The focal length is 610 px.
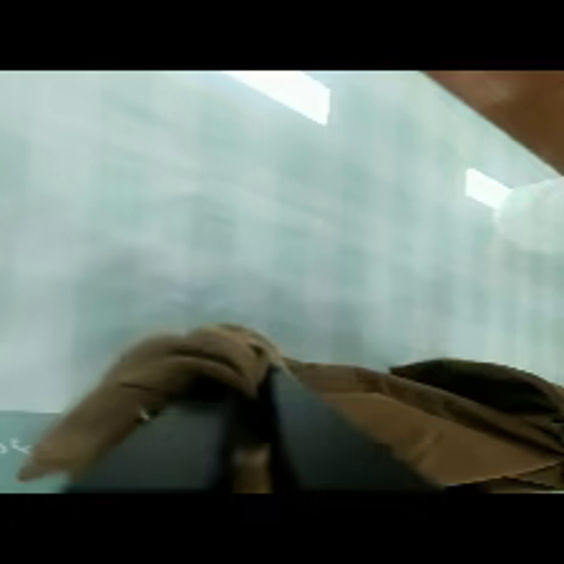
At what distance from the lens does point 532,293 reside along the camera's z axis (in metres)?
0.778

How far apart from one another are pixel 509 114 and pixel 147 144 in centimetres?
49.0

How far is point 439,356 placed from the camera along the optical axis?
622 millimetres

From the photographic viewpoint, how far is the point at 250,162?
0.467 m

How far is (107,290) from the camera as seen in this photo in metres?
0.376

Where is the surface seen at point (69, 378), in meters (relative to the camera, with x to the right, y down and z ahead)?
(-0.113, 0.051, 0.355)

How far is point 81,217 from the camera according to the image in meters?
0.370

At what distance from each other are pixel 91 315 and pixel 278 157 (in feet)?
0.680

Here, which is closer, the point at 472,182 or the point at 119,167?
the point at 119,167

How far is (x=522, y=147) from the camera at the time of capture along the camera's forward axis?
0.782m

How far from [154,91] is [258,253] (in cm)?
13.8

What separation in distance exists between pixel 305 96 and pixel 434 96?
0.203 meters

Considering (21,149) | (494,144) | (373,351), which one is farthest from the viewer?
(494,144)

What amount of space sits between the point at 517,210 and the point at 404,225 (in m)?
0.251

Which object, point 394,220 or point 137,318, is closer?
point 137,318

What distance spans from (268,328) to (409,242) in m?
0.209

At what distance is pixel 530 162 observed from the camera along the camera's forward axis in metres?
0.796

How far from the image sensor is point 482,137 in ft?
2.337

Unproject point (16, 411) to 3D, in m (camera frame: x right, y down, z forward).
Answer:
(-0.135, 0.066, 0.332)

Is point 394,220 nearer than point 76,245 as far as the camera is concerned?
No

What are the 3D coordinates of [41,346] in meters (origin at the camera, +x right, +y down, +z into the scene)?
(-0.126, 0.031, 0.345)

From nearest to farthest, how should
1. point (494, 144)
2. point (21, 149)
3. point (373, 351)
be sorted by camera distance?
1. point (21, 149)
2. point (373, 351)
3. point (494, 144)

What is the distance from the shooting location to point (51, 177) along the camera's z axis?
36.0 centimetres
